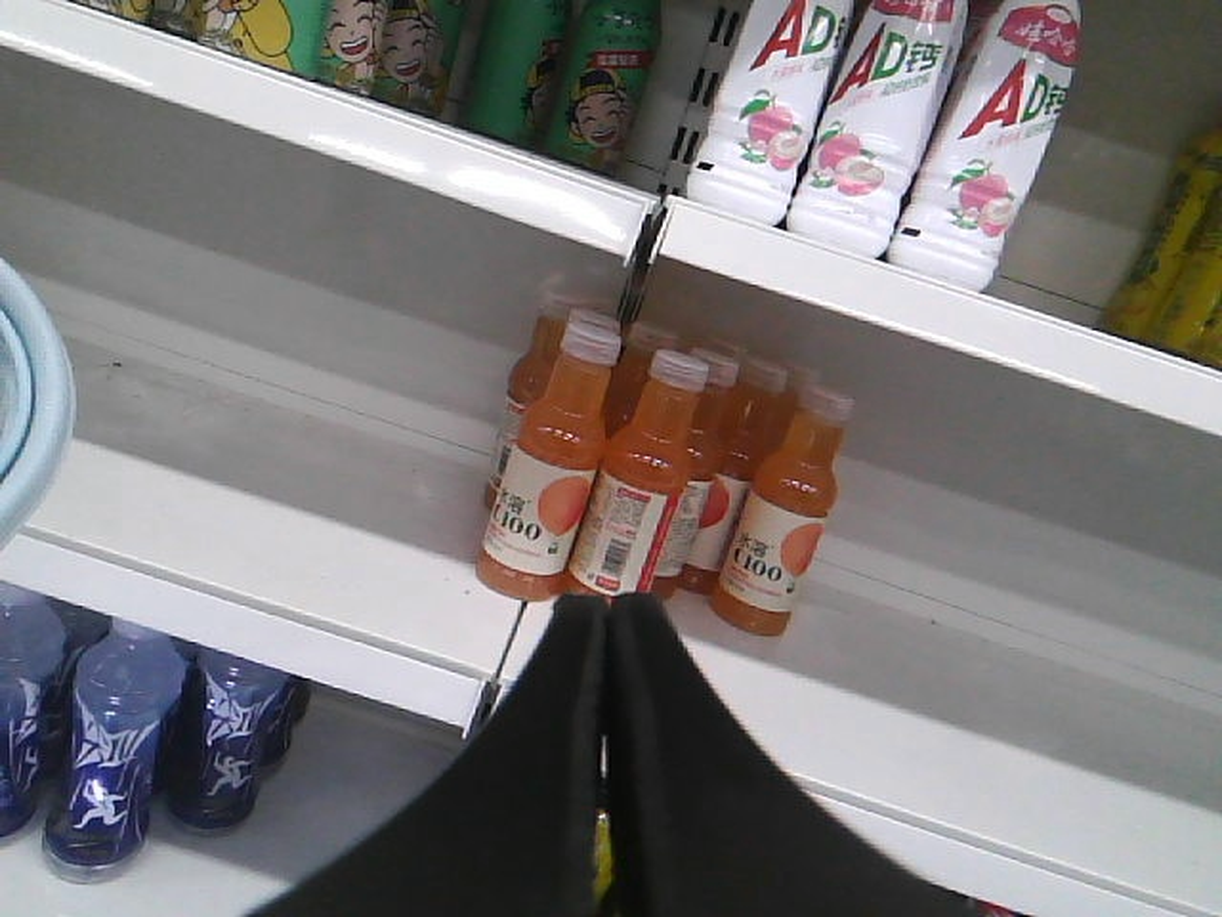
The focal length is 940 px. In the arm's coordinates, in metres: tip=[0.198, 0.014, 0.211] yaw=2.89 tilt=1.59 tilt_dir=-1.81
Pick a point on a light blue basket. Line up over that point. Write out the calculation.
Light blue basket: at (35, 371)
Where the gripper would land: below the image
Gap right in the image ≈ -0.141 m
Gap up in the image ≈ 0.137 m
Image right, in the arm's axes = (cos(yaw), sin(yaw)) = (cos(2.89), sin(2.89)) = (-0.969, 0.249)
Image up, in the arm's axes = (-sin(yaw), cos(yaw)) = (-0.249, -0.969)
Move = gap right × image right + gap up × image up = -0.141 × (-0.969, 0.249) + 0.137 × (-0.249, -0.969) = (0.103, -0.168) m
New position = tip + move = (0.198, 0.014) + (0.103, -0.168) = (0.301, -0.154) m
Length of the move = √(0.103² + (-0.168)²) = 0.197 m
Already lined up (within 0.02 m)? 0.197 ≥ 0.02, so no
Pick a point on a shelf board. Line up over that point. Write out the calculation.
Shelf board: at (566, 201)
Where the gripper would land: below the image
Gap right in the image ≈ -0.022 m
Gap up in the image ≈ 0.391 m
Image right, in the arm's axes = (cos(yaw), sin(yaw)) = (cos(2.89), sin(2.89)) = (-0.969, 0.249)
Image up, in the arm's axes = (-sin(yaw), cos(yaw)) = (-0.249, -0.969)
Move = gap right × image right + gap up × image up = -0.022 × (-0.969, 0.249) + 0.391 × (-0.249, -0.969) = (-0.076, -0.384) m
New position = tip + move = (0.198, 0.014) + (-0.076, -0.384) = (0.122, -0.370) m
Length of the move = √((-0.076)² + (-0.384)²) = 0.391 m
Already lined up (within 0.02 m)? 0.391 ≥ 0.02, so no
